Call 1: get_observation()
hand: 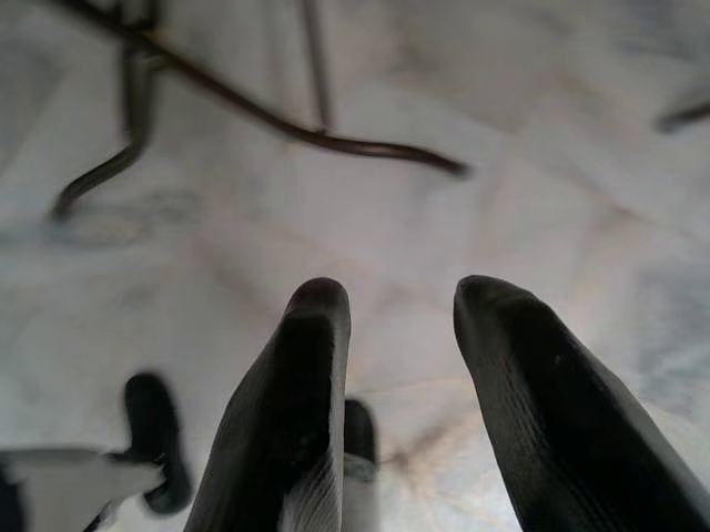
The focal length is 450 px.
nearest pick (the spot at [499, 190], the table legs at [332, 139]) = The table legs at [332, 139].
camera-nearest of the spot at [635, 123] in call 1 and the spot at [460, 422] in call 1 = The spot at [460, 422] in call 1.
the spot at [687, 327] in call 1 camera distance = 0.635 metres.
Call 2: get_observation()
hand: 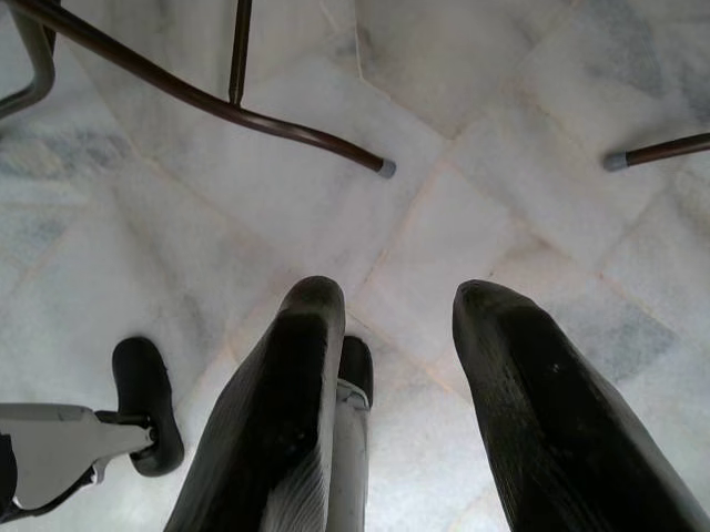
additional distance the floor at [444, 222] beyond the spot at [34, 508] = 0.285 metres.
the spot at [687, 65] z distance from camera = 0.670 metres.
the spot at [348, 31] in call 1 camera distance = 0.817 metres.
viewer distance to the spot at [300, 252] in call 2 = 0.669 metres.
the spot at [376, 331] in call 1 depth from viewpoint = 0.650 metres.
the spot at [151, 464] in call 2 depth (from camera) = 0.618 metres.
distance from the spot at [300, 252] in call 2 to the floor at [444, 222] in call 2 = 0.218 metres.
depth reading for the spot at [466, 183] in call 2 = 0.666 metres.
